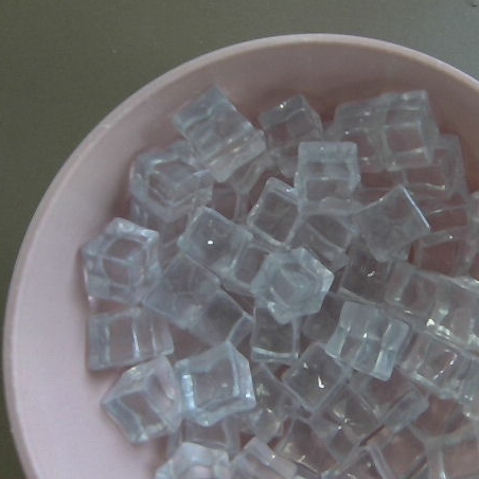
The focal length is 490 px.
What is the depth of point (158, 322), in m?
0.189
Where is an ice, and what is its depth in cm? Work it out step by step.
Location: (143, 405)
Opposite edges: (130, 368), (156, 437)
Size in pixels = √((156 - 130)² + (437 - 368)²) = 74 px
Real size ≈ 2.8 cm
Distance = focal length × real size / size in pixels = 490 × 2.8 / 74 = 18.5 cm
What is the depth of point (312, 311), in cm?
20.2
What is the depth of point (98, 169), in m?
0.163
